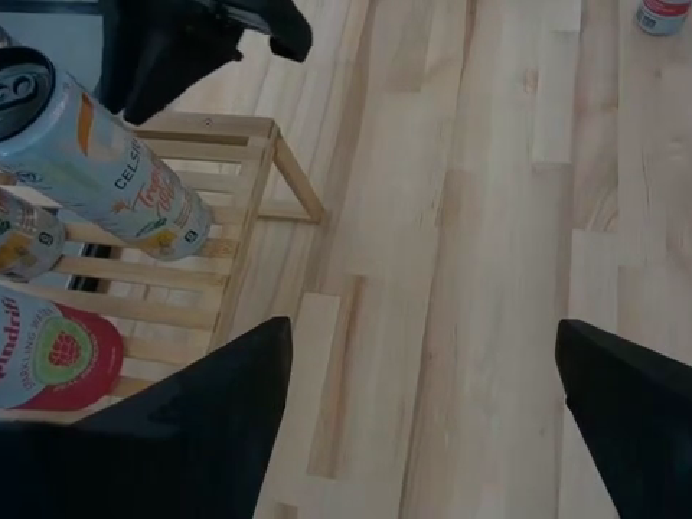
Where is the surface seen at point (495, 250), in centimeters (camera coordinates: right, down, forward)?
(16.0, -1.0, 48.6)

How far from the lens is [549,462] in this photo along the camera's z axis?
0.407 m

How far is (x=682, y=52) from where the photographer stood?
517mm

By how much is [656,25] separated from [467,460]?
539mm

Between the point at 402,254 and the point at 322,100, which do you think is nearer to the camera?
the point at 402,254

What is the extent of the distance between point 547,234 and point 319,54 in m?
0.381

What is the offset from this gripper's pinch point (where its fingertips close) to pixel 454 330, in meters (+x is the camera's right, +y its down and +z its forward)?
(0.091, 0.052, 0.358)

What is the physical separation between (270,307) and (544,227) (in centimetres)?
30.8

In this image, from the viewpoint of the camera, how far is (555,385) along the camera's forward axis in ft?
1.404

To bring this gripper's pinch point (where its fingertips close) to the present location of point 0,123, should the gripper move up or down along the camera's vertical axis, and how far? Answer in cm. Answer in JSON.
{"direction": "up", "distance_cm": 8.1}

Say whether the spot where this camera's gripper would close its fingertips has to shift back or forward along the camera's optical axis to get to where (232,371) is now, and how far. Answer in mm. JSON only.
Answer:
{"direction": "back", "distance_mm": 31}

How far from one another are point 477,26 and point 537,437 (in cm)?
50.0

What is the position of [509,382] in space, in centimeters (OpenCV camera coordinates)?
(15.9, 12.0, 43.8)

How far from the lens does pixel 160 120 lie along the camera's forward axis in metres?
0.410

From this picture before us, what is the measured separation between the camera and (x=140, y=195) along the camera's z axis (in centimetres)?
28.2

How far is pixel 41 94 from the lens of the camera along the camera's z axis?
225 millimetres

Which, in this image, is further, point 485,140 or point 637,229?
point 485,140

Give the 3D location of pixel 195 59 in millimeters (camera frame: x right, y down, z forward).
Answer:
(-92, -123, 298)

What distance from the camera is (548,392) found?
0.427 m

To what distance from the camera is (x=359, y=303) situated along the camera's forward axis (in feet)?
1.630

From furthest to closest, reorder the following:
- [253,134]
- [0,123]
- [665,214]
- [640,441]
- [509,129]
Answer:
[509,129]
[665,214]
[253,134]
[0,123]
[640,441]

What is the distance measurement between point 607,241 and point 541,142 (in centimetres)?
13.7

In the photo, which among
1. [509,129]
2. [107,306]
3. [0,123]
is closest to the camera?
[0,123]

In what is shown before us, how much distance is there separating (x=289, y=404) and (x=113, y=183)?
0.953 ft

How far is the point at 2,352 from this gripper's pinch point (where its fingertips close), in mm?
246

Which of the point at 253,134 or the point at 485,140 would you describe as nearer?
the point at 253,134

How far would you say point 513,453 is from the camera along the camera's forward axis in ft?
1.365
